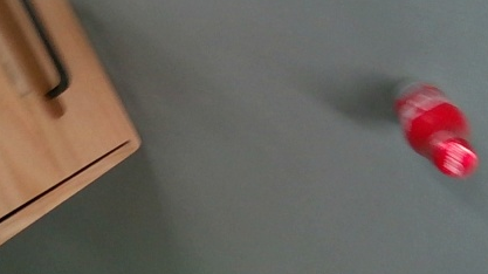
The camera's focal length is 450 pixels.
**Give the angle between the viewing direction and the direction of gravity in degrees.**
21

